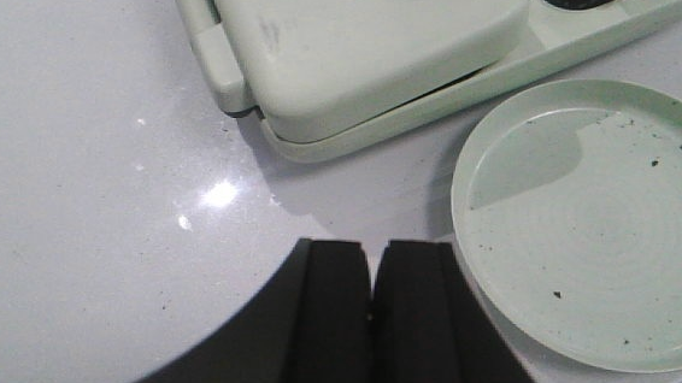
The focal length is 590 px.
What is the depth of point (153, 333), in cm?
34.8
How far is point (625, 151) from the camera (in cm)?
38.5
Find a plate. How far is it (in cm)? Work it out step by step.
Location: (606, 202)
Opposite edges: (606, 81), (606, 367)
Size in the image = 367 - 81 = 286 px
Actual size ≈ 18.2 cm
Depth = focal length * actual size / size in the image = 590 * 18.2 / 286 = 37.5 cm
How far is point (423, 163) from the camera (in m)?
0.396
